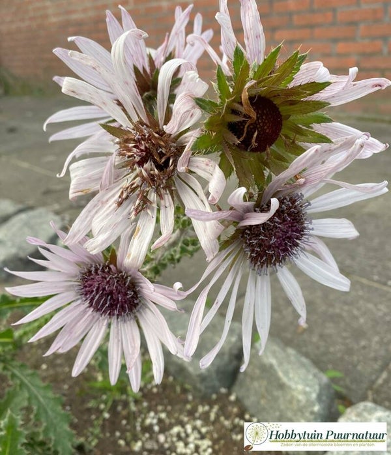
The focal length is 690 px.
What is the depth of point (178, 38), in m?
1.011
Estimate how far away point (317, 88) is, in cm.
83.5
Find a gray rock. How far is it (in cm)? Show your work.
Position in the image: (285, 386)
Edges: (244, 371), (333, 406)
Size in pixels = sqrt((333 - 244)^2 + (406 - 371)^2) = 96 px
Physical size ≈ 20.0 cm
Depth = focal length * physical size / size in pixels = 690 * 20.0 / 96 = 143.8 cm
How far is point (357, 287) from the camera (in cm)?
184.9
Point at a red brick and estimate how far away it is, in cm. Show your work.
Position in the image: (360, 47)
Edges: (336, 47), (382, 45)
Size in pixels = sqrt((382 - 336)^2 + (47 - 45)^2) = 46 px
Physical size ≈ 18.4 cm
Depth = focal length * physical size / size in pixels = 690 * 18.4 / 46 = 276.0 cm
